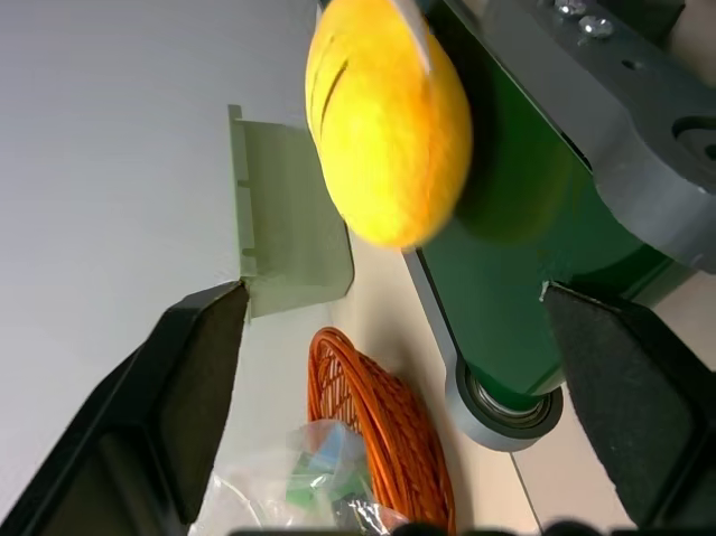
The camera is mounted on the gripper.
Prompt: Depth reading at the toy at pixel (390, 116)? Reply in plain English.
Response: The toy at pixel (390, 116) sits about 10.6 centimeters away.

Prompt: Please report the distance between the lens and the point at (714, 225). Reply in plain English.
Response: Maybe 6.4 centimeters.

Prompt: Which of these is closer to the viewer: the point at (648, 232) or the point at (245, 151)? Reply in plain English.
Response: I'd say the point at (648, 232).

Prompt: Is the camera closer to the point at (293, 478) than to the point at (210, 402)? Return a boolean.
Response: false

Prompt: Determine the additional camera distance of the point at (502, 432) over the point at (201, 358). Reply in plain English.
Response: Roughly 5.8 centimeters.

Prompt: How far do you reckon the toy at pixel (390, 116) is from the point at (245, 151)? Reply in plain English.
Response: Roughly 50.3 centimeters.

